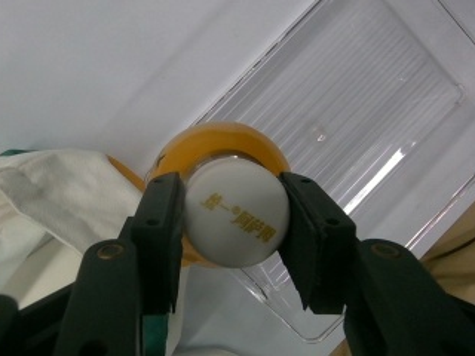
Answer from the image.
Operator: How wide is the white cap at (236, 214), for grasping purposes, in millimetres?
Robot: That'd be about 29 mm.
